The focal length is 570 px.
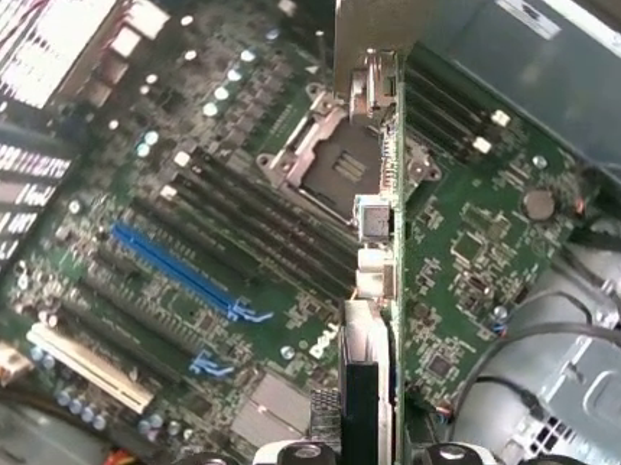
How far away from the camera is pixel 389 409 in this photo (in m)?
0.126

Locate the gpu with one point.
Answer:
(371,316)

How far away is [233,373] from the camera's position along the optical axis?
36.9cm

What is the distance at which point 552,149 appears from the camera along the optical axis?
361mm

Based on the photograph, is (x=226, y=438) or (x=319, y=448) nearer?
(x=319, y=448)

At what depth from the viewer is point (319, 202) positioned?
1.181 feet

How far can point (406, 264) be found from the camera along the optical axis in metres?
0.365

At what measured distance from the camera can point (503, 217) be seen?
0.362 m

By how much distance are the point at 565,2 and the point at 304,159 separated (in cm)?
18.3

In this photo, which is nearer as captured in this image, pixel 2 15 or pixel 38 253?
pixel 2 15

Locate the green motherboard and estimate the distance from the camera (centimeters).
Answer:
(488, 244), 36.3 centimeters

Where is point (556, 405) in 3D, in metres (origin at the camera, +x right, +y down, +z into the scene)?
(0.127, 0.089, 0.285)

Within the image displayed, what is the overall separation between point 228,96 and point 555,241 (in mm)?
230

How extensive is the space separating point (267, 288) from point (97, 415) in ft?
0.445

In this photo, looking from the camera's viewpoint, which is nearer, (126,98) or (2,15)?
(2,15)

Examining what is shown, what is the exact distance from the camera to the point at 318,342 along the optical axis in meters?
0.367

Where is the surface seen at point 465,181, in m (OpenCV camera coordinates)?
(0.100, -0.033, 0.362)

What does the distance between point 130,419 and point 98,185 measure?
151 mm

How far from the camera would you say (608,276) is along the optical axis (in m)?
0.378
